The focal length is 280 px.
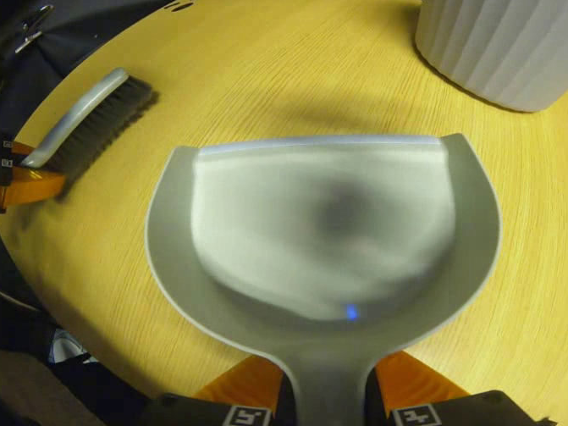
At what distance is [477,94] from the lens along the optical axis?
7.57 inches

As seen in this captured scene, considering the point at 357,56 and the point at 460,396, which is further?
the point at 357,56

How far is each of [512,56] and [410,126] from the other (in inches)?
5.03

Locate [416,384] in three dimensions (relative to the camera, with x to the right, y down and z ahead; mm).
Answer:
(48, 77, 76)

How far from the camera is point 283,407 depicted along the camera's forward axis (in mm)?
73

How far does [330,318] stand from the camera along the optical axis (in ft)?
0.475

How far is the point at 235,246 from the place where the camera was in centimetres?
17.2

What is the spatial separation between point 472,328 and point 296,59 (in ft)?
1.017

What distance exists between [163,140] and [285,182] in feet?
0.429

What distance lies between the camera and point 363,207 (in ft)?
0.539

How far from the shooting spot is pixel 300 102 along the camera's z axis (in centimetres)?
21.3

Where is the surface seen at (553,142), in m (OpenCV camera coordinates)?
(0.267, -0.088, 0.162)

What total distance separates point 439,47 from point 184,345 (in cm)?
36.5

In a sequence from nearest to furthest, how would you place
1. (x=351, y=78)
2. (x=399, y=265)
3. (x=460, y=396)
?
(x=460, y=396)
(x=399, y=265)
(x=351, y=78)

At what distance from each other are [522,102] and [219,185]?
0.960 ft

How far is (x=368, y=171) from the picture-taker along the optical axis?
168 millimetres

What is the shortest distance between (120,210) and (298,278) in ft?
0.531

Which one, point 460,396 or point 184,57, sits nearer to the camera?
point 460,396

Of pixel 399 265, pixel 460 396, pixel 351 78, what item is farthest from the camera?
pixel 351 78

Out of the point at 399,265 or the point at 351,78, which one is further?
the point at 351,78

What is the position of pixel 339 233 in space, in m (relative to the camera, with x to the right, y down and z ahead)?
(0.034, 0.014, 0.163)

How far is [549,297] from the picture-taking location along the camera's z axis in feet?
0.389

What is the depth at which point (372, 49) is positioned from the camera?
0.236m
